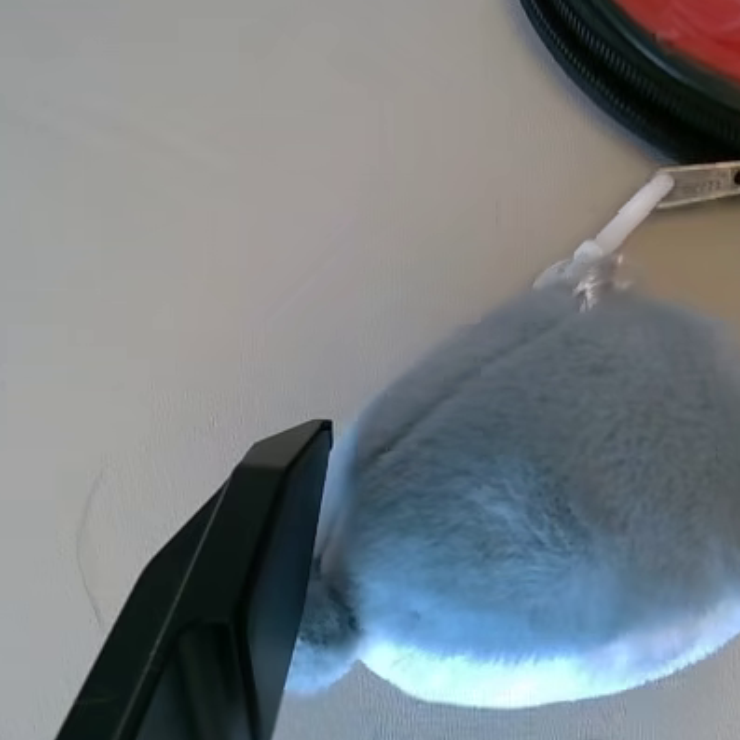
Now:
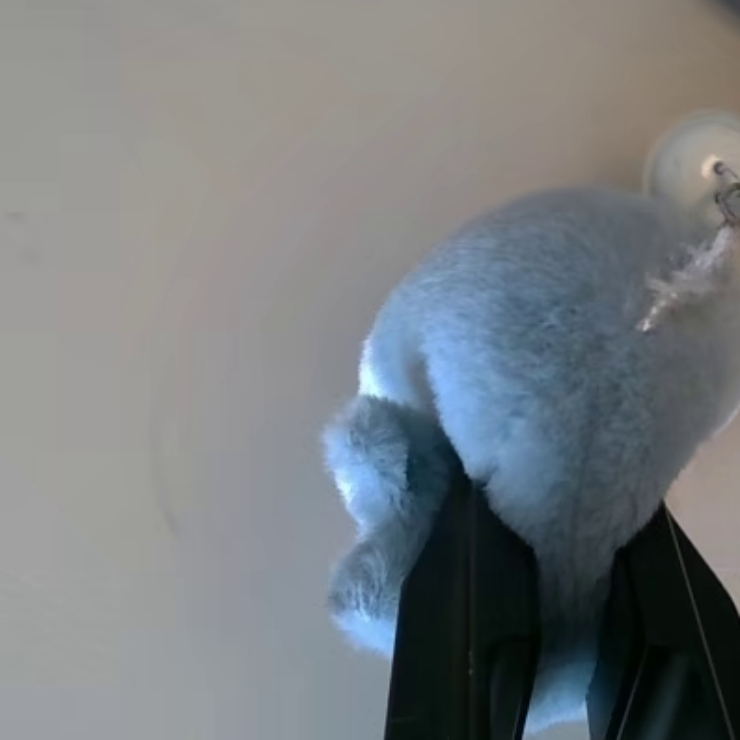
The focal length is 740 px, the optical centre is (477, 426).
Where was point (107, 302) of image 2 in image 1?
[45, 380]
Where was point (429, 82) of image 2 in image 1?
[352, 184]
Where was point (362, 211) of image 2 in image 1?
[286, 298]
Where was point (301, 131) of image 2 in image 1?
[233, 226]
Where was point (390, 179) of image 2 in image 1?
[313, 270]
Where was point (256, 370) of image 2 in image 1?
[182, 443]
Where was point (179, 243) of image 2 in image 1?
[116, 325]
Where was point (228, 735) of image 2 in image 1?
out of view
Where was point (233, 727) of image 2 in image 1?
out of view
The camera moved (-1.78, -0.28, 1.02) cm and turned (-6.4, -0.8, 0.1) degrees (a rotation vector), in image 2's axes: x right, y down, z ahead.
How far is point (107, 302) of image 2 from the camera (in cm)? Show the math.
In image 1: (45, 380)
Lens distortion: small
With the camera's turn undone = (45, 380) rotated by (6.4, 0.8, -0.1) degrees = (53, 298)
Parallax in x = 53 - 107 = -54 px
Pixels from centre = 53 - 477 = -424 px
Depth = (focal length * move right - pixels from centre * move ahead) / parallax = (740 * (-1.78) - (-424) * 1.02) / (-54) = (-1317.2 - (-432.48)) / (-54) = -884.72 / (-54) = 16.4 cm
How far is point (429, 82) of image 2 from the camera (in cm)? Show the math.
In image 1: (352, 184)
Lens distortion: small
With the camera's turn undone = (352, 184) rotated by (6.4, 0.8, -0.1) degrees = (357, 90)
Parallax in x = 357 - 429 = -72 px
Pixels from centre = 357 - 477 = -120 px
Depth = (focal length * move right - pixels from centre * move ahead) / parallax = (740 * (-1.78) - (-120) * 1.02) / (-72) = (-1317.2 - (-122.4)) / (-72) = -1194.8 / (-72) = 16.6 cm
